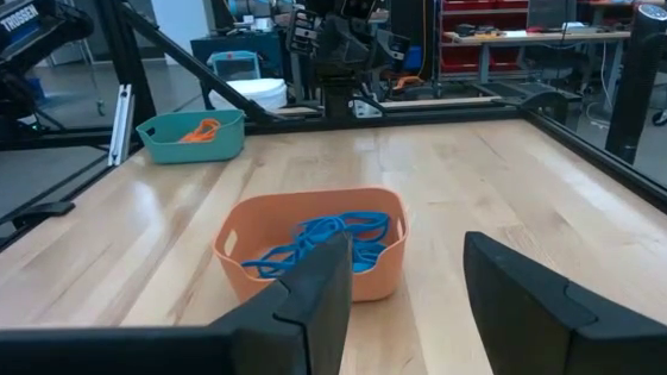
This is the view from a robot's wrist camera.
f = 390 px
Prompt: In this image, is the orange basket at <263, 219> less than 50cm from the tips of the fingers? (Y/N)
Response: Y

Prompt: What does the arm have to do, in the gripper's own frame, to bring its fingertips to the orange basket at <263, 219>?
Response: left 11.7cm, down 10.6cm, forward 23.1cm

